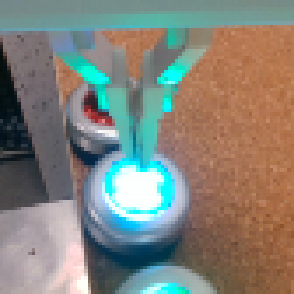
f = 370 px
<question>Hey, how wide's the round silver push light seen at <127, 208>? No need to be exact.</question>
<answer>61 mm.</answer>
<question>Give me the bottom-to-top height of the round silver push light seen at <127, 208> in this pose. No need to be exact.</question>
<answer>43 mm.</answer>
